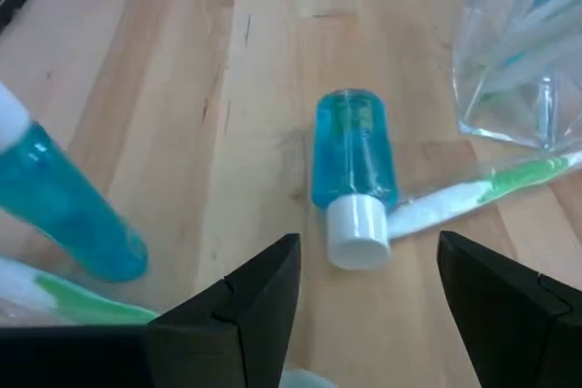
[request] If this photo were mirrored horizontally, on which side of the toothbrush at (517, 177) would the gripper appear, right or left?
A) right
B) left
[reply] A
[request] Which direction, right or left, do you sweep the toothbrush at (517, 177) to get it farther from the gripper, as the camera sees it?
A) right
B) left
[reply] A
